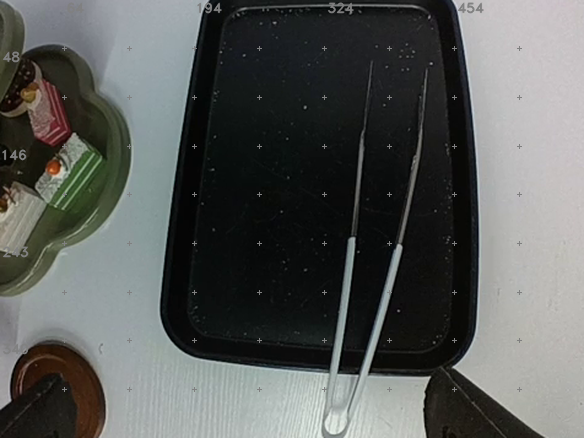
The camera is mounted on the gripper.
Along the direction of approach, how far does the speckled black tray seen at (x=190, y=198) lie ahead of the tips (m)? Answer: 0.252
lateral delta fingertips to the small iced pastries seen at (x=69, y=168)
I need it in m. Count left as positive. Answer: +0.159
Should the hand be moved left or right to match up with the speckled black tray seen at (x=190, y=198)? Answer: left
